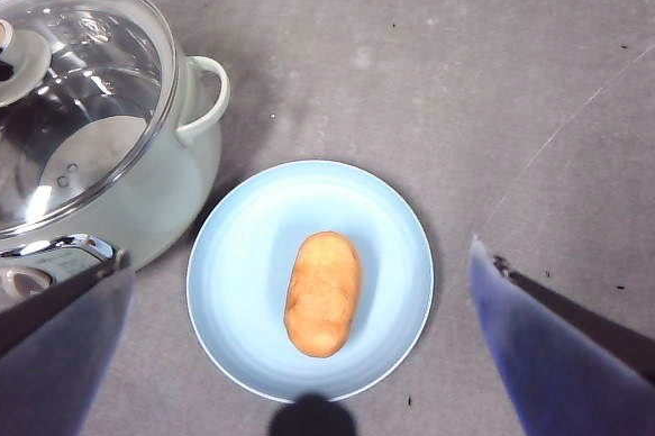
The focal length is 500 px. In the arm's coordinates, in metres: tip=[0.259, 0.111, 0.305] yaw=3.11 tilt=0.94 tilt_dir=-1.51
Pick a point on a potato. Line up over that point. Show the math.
Potato: at (324, 291)
Going straight down, the gripper lands at: (345, 411)
Gap right in the image ≈ -0.010 m
Gap up in the image ≈ 0.071 m
Image right, in the arm's axes = (cos(yaw), sin(yaw)) = (cos(3.11), sin(3.11)) = (-1.000, 0.032)
Image up, in the arm's axes = (-sin(yaw), cos(yaw)) = (-0.032, -1.000)
Move = gap right × image right + gap up × image up = -0.010 × (-1.000, 0.032) + 0.071 × (-0.032, -1.000) = (0.008, -0.071) m
Goal = tip + move = (0.259, 0.111) + (0.008, -0.071) = (0.267, 0.040) m
Length of the move = √(0.008² + (-0.071)²) = 0.071 m
Lined up already (within 0.02 m)? 0.071 ≥ 0.02, so no
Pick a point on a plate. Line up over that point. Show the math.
Plate: at (248, 241)
Going straight down, the gripper lands at: (345, 411)
Gap right in the image ≈ -0.080 m
Gap up in the image ≈ 0.135 m
Image right, in the arm's axes = (cos(yaw), sin(yaw)) = (cos(3.11), sin(3.11)) = (-1.000, 0.032)
Image up, in the arm's axes = (-sin(yaw), cos(yaw)) = (-0.032, -1.000)
Move = gap right × image right + gap up × image up = -0.080 × (-1.000, 0.032) + 0.135 × (-0.032, -1.000) = (0.076, -0.138) m
Goal = tip + move = (0.259, 0.111) + (0.076, -0.138) = (0.335, -0.027) m
Length of the move = √(0.076² + (-0.138)²) = 0.158 m
Lined up already (within 0.02 m)? 0.158 ≥ 0.02, so no
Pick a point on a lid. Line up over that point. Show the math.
Lid: at (24, 162)
Going straight down, the gripper lands at: (345, 411)
Gap right in the image ≈ -0.299 m
Gap up in the image ≈ 0.213 m
Image right, in the arm's axes = (cos(yaw), sin(yaw)) = (cos(3.11), sin(3.11)) = (-1.000, 0.032)
Image up, in the arm's axes = (-sin(yaw), cos(yaw)) = (-0.032, -1.000)
Move = gap right × image right + gap up × image up = -0.299 × (-1.000, 0.032) + 0.213 × (-0.032, -1.000) = (0.292, -0.223) m
Goal = tip + move = (0.259, 0.111) + (0.292, -0.223) = (0.551, -0.112) m
Length of the move = √(0.292² + (-0.223)²) = 0.367 m
Lined up already (within 0.02 m)? 0.367 ≥ 0.02, so no
